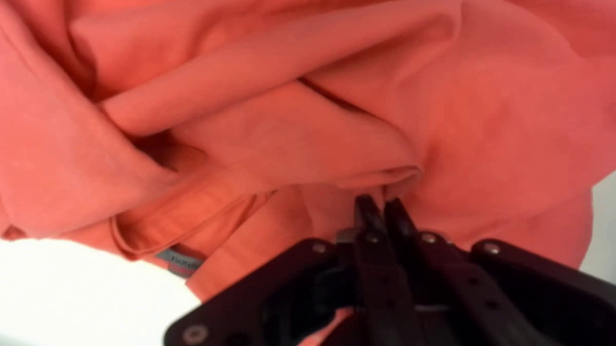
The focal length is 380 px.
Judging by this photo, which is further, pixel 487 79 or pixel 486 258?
pixel 487 79

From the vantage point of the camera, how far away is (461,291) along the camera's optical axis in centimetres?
9.4

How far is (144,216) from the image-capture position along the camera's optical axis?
0.197m

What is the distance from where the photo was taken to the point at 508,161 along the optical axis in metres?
0.171

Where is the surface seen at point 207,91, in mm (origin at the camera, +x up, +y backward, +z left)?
(32, -148, 39)

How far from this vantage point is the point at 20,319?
8.48 inches

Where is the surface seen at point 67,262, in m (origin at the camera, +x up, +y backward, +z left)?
(-0.050, -0.211, 0.135)

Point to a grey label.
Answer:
(179,261)

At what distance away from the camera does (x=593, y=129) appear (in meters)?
0.170

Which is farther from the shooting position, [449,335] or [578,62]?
[578,62]

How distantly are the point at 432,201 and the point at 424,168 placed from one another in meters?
0.016

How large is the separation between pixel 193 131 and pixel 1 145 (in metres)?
0.082

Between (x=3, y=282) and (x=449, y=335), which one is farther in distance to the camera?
(x=3, y=282)

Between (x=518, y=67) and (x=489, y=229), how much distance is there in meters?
0.075

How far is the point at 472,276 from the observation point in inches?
3.93

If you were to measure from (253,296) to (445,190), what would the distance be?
0.359ft

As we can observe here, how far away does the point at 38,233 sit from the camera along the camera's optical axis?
0.179m

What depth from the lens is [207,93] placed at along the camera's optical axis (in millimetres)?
148
